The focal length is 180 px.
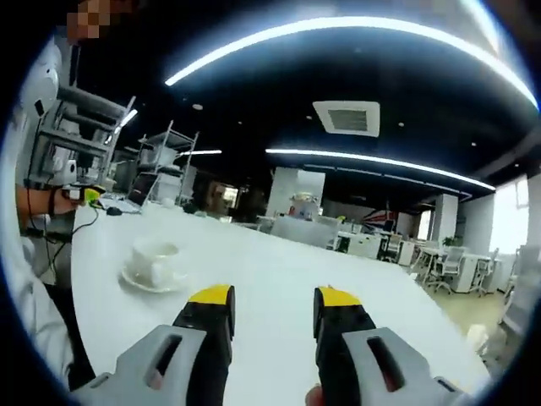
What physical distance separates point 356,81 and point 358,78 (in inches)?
2.86

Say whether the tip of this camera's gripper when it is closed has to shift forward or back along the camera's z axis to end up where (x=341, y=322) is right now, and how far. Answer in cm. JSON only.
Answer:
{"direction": "back", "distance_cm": 6.1}

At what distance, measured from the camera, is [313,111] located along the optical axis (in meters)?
2.683

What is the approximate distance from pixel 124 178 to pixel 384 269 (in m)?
6.631

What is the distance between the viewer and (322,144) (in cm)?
382.7

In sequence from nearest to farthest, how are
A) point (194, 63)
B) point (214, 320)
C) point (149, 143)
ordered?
point (214, 320), point (194, 63), point (149, 143)

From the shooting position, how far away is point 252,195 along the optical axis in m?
5.484

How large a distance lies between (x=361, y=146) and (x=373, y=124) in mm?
1129

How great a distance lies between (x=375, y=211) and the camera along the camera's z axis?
15.989ft

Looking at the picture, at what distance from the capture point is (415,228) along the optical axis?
14.304 ft

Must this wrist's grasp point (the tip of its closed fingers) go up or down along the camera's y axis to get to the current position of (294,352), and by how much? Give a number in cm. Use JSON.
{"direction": "down", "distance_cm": 15.1}

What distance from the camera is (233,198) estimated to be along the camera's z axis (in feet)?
17.929

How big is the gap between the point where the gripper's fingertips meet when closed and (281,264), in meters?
0.528

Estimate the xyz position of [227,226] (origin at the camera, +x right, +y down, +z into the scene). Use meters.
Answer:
(-0.336, 0.158, 1.260)

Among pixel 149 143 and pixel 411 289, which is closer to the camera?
pixel 411 289

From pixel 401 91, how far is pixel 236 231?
253.0 centimetres

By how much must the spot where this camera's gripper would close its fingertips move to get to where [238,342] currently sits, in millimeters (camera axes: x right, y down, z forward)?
(-60, 135, 62)

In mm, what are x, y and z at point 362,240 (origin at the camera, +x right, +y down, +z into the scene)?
(1634, 672, 2986)

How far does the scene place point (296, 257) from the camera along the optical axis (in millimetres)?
765

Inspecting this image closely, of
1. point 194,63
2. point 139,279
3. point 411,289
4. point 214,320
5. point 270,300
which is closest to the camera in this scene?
point 214,320

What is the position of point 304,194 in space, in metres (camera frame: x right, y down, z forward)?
(0.797, -0.247, 4.611)

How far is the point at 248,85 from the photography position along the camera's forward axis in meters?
2.311

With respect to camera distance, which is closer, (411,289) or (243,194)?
(411,289)

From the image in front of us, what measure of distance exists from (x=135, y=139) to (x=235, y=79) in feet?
15.834

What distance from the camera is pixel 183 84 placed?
7.548ft

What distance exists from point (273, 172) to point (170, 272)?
18.025 ft

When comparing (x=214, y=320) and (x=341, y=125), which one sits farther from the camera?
(x=341, y=125)
